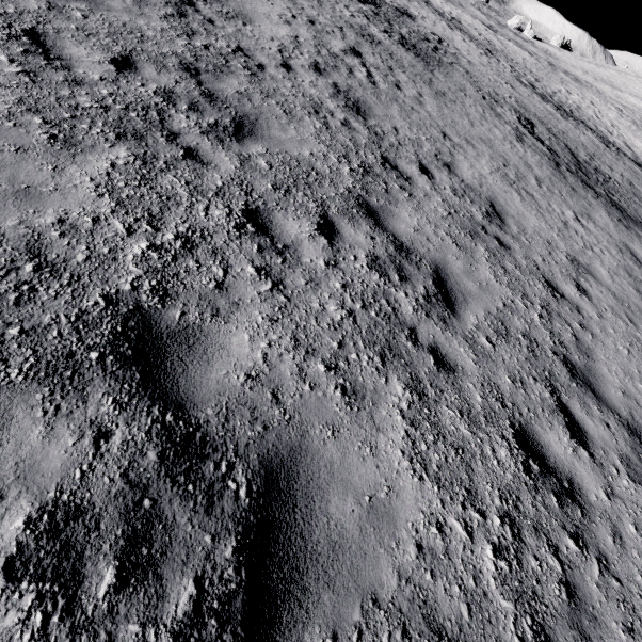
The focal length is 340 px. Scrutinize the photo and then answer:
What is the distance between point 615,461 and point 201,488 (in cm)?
487

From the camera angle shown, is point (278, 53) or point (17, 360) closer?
point (17, 360)

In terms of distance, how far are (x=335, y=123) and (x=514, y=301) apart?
5.06m

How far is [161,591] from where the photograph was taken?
1.86 m

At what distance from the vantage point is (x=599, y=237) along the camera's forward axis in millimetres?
9803

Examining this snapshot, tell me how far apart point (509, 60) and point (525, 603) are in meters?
44.4

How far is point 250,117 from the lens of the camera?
19.3ft

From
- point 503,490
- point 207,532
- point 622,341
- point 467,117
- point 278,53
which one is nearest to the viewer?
point 207,532

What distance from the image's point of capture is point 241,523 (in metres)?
2.21

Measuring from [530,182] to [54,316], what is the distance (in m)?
12.2

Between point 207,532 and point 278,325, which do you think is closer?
point 207,532

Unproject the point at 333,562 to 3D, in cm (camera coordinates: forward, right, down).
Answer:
(229, 8, 163)

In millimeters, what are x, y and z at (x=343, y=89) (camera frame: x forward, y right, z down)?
(8753, 590, -5920)

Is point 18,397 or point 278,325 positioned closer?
point 18,397

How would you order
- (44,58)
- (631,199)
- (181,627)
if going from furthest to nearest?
(631,199), (44,58), (181,627)

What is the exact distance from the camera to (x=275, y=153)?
549 cm

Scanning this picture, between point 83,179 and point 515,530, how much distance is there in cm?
536

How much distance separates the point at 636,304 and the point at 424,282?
20.9ft

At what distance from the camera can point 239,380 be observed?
9.39ft

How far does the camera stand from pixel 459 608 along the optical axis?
2.44m

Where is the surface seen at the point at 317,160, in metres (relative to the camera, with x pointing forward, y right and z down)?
(5.90, -0.06, -2.76)

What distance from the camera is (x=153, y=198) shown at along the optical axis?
12.4 feet

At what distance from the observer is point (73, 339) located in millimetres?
2509
